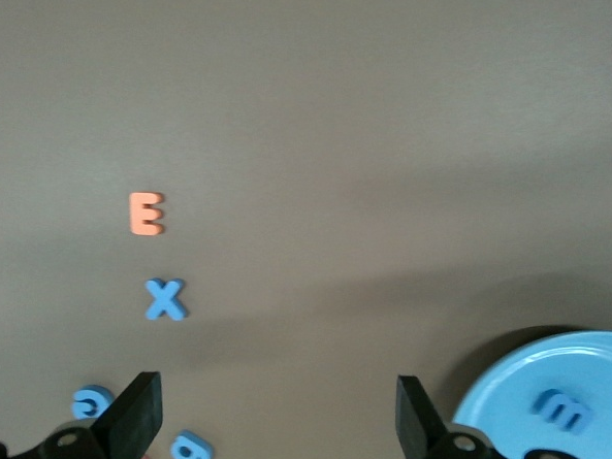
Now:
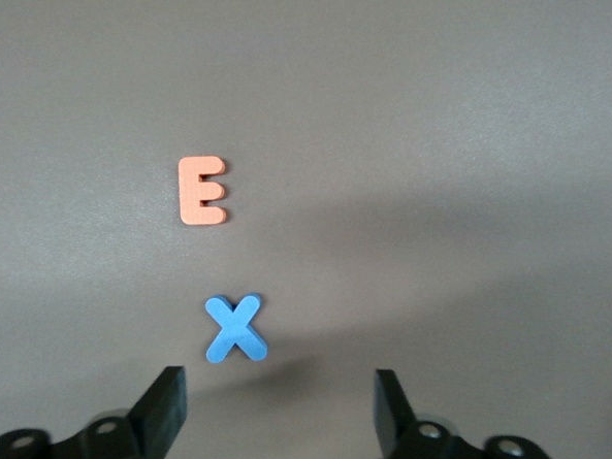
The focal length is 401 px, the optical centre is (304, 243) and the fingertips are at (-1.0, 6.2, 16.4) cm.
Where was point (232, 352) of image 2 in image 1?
[161, 314]
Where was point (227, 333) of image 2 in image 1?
[159, 303]
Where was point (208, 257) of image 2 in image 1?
[148, 254]
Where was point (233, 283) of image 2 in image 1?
[165, 271]
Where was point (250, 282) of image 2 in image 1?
[177, 271]
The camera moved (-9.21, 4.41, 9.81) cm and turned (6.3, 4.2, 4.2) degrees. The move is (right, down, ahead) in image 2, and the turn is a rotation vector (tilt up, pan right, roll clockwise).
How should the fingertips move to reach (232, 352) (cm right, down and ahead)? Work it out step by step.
Match in image 1: (161, 314)
Lens distortion: small
Without the rotation = (161, 314) rotated by (-6.3, -4.2, -4.2) degrees = (130, 376)
Shift in x = 130 - 232 = -102 px
Pixels from centre = 130 - 304 = -174 px
Depth = (focal length * move right - pixels from centre * move ahead) / shift = (401 * (-9.21) - (-174) * 9.81) / (-102) = (-3693.21 - (-1706.94)) / (-102) = -1986.27 / (-102) = 19.5 cm
Right of the camera = (x - centre x) * depth / focal length = (232 - 304) * 19.5 / 401 = -3.5 cm
Down from the camera = (y - centre y) * depth / focal length = (352 - 243) * 19.5 / 401 = 5.3 cm
From the fingertips = (right, down, depth) - fingertips = (-3.5, 5.3, 19.5) - (-1.0, 6.2, 16.4) = (-2.5, -0.9, 3.1) cm
Would the fingertips close on that exact spot? no
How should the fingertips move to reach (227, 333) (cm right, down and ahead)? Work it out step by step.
Match in image 1: (159, 303)
Lens distortion: small
Without the rotation = (159, 303) rotated by (-6.3, -4.2, -4.2) degrees = (127, 364)
Shift in x = 127 - 227 = -100 px
Pixels from centre = 127 - 304 = -177 px
Depth = (focal length * move right - pixels from centre * move ahead) / shift = (401 * (-9.21) - (-177) * 9.81) / (-100) = (-3693.21 - (-1736.37)) / (-100) = -1956.84 / (-100) = 19.6 cm
Right of the camera = (x - centre x) * depth / focal length = (227 - 304) * 19.6 / 401 = -3.8 cm
Down from the camera = (y - centre y) * depth / focal length = (333 - 243) * 19.6 / 401 = 4.4 cm
From the fingertips = (right, down, depth) - fingertips = (-3.8, 4.4, 19.6) - (-1.0, 6.2, 16.4) = (-2.8, -1.8, 3.2) cm
Would the fingertips close on that exact spot? no
